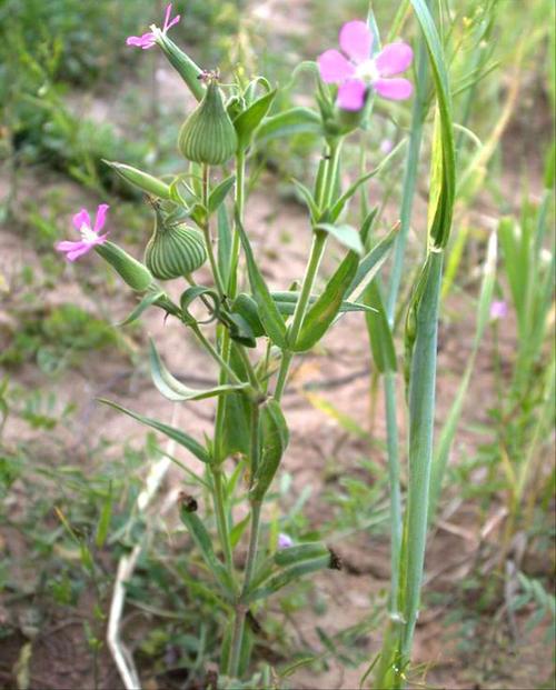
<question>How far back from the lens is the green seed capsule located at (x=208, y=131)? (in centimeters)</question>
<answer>approximately 32.2 centimeters</answer>
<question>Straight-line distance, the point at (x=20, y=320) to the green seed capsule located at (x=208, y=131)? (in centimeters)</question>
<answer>approximately 27.1 centimeters</answer>
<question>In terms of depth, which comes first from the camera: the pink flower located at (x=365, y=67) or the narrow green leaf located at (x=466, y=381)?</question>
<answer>the pink flower</answer>
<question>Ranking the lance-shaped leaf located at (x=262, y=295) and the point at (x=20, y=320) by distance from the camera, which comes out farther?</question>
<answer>the point at (x=20, y=320)</answer>
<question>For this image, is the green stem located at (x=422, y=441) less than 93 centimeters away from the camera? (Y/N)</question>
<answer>Y</answer>
